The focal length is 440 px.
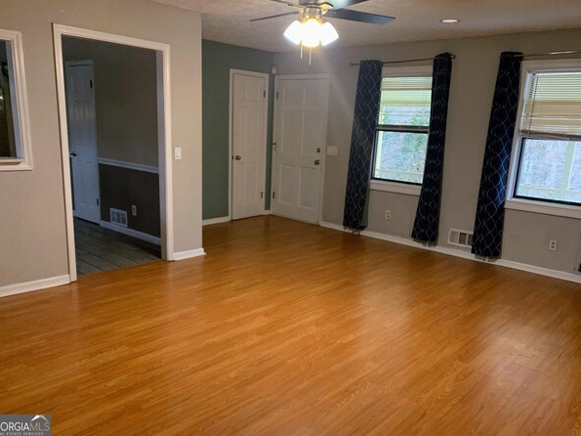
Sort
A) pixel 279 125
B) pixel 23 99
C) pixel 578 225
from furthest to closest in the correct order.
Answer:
pixel 279 125, pixel 578 225, pixel 23 99

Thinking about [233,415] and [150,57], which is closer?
[233,415]

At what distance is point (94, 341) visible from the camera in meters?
2.98

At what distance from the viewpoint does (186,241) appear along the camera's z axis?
4768 millimetres

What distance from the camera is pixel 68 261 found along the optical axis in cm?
392

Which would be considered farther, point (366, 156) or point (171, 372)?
point (366, 156)

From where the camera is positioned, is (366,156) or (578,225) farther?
(366,156)

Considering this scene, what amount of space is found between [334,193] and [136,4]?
3473mm

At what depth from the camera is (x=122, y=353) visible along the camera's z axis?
2.84 metres

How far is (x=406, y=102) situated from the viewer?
5.52 meters

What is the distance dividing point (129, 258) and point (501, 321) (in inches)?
142

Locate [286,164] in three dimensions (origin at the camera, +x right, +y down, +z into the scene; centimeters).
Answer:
(-6, -83, 689)

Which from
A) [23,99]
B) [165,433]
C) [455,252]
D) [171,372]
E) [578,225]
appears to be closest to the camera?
[165,433]

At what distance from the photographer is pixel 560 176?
4.55 m

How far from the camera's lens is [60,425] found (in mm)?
2168

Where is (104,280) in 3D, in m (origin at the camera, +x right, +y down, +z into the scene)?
(-1.69, 0.57, 4.09)

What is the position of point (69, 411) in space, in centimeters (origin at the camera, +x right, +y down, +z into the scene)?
(-112, 98, 228)

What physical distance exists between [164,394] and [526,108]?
4.40m

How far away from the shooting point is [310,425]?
88.1 inches

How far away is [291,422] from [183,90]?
3324mm

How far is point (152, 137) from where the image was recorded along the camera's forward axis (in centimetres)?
504

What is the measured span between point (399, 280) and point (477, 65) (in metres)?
2.53

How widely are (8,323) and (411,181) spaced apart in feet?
14.6
